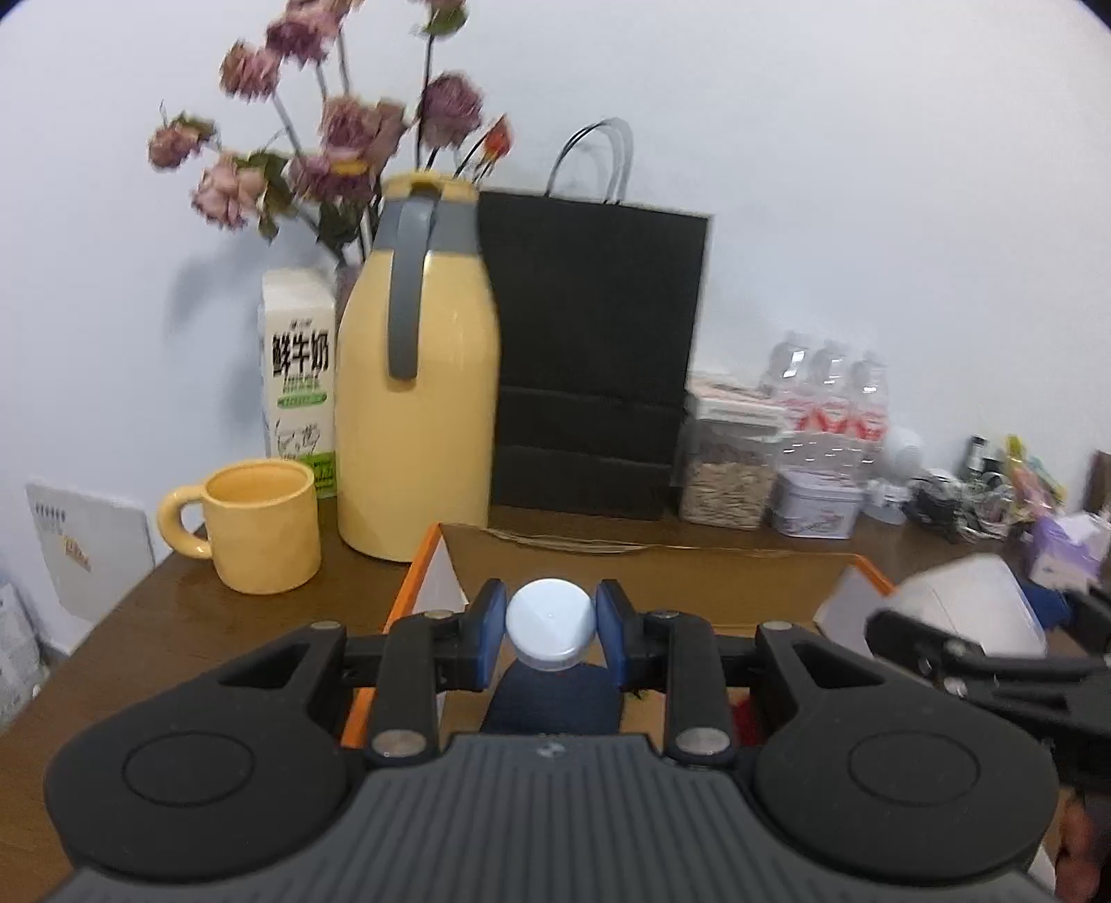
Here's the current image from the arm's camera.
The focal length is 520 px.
1. If the yellow thermos jug and the small white round cap at (x=549, y=619) were slid sideways until both sat on one line of sight from the camera, which would be hidden behind the other, the small white round cap at (x=549, y=619) or the yellow thermos jug?
a) the yellow thermos jug b) the small white round cap
a
2. Applying a synthetic depth-of-field filter focused right near the lens, which would lose less detail, the small white round cap at (x=549, y=619) or the yellow thermos jug?
a) the small white round cap b) the yellow thermos jug
a
3. Which way should the gripper drift, left or right, to steer clear of the cardboard box at (x=738, y=590)?
a) right b) left
b
